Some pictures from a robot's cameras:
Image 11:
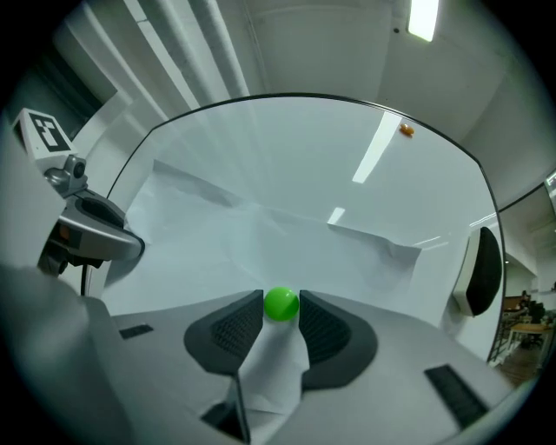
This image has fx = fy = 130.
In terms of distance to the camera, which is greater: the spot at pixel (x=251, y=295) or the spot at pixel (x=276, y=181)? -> The spot at pixel (x=276, y=181) is farther.
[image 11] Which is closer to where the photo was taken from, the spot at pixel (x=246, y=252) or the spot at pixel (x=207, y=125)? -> It's the spot at pixel (x=246, y=252).
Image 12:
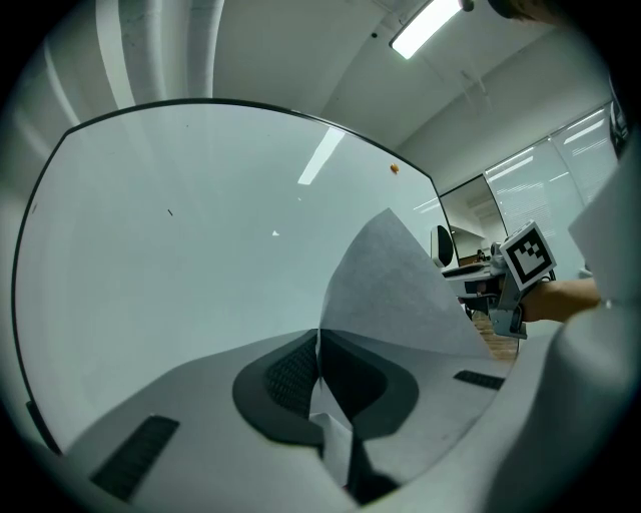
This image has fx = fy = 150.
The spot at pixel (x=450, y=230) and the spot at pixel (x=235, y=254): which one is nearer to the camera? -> The spot at pixel (x=235, y=254), I think.
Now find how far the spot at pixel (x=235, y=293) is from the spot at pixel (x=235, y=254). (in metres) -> roughly 0.042 metres
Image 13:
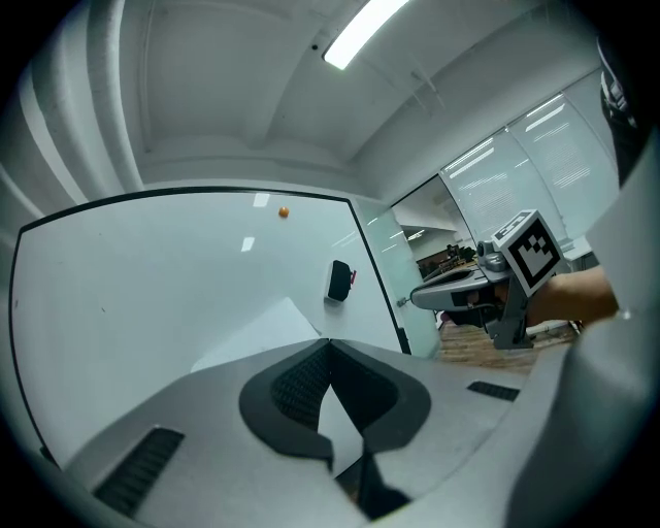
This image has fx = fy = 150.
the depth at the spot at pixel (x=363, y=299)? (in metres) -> Its depth is about 0.499 metres.
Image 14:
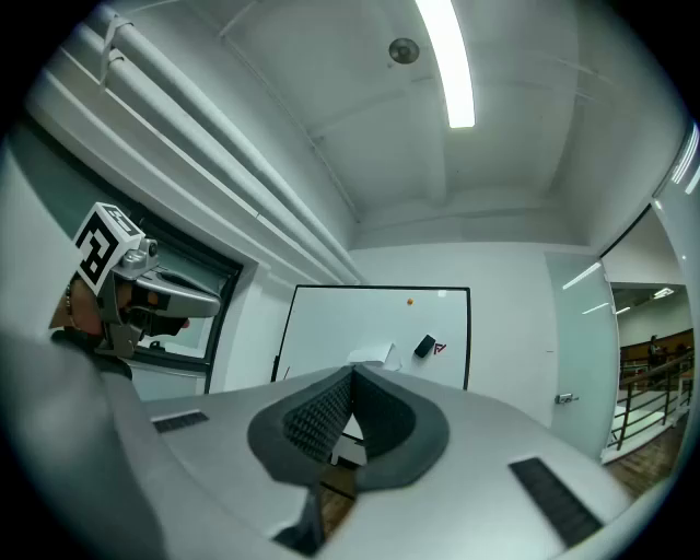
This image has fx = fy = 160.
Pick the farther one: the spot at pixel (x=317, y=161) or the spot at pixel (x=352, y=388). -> The spot at pixel (x=317, y=161) is the farther one.
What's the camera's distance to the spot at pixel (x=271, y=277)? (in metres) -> Estimated at 1.320 metres.
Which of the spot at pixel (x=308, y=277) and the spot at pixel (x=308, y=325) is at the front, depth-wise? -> The spot at pixel (x=308, y=325), by the look of it.
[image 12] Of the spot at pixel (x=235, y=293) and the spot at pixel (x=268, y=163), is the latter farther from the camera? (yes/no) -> Yes
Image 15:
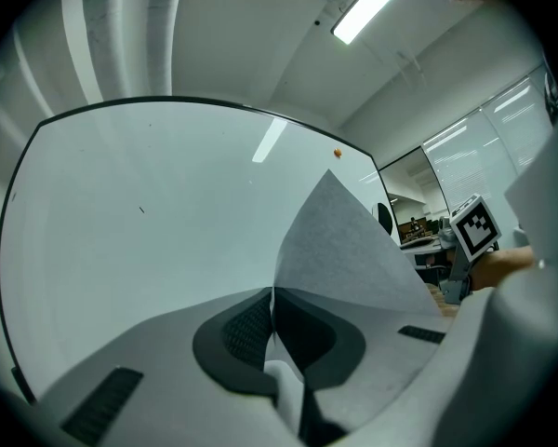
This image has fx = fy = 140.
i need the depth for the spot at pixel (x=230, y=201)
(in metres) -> The spot at pixel (x=230, y=201) sits about 0.206 metres away.
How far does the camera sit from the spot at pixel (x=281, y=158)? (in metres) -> 0.279 metres or so.
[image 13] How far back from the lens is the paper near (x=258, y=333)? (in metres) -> Roughly 0.296 metres.
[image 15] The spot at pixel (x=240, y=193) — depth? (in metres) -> It's about 0.217 metres away.
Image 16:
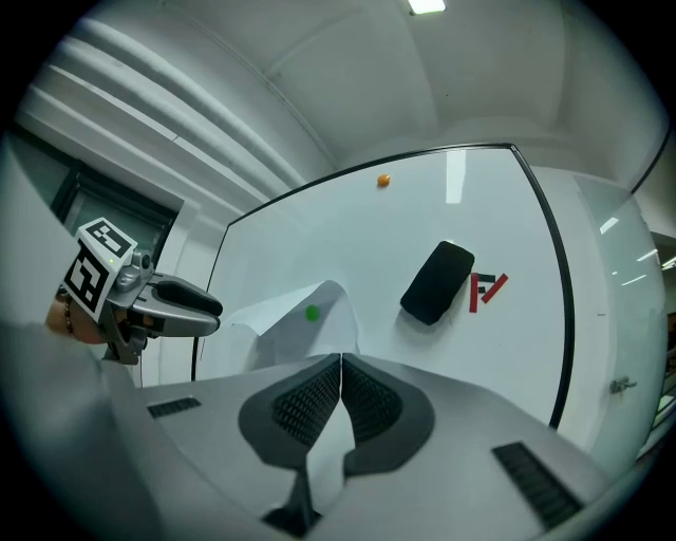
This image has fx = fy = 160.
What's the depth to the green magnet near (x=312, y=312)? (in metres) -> About 0.311 metres.
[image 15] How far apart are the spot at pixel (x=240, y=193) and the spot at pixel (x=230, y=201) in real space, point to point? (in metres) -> Roughly 0.023 metres.
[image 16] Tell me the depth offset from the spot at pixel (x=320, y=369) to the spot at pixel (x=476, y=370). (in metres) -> It's 0.073 metres farther away.
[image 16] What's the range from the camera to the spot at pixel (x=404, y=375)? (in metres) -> Maybe 0.067 metres.
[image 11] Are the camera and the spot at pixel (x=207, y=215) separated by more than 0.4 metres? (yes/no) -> No
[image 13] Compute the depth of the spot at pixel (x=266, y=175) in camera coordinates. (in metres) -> Maybe 1.505 metres.
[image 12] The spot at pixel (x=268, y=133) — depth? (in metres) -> 0.214 metres.
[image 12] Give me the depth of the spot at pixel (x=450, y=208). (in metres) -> 1.966 metres or so.
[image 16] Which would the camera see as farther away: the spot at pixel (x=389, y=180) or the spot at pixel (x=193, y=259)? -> The spot at pixel (x=193, y=259) is more distant.
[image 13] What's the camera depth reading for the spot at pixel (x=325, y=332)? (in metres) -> The spot at pixel (x=325, y=332) sits about 0.384 metres away.
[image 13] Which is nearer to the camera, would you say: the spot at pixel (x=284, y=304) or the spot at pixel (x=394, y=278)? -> The spot at pixel (x=284, y=304) is nearer the lens.
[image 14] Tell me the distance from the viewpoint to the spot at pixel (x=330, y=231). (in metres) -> Somewhere near 2.007 metres.
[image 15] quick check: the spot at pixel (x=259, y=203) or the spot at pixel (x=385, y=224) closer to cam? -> The closer one is the spot at pixel (x=259, y=203).
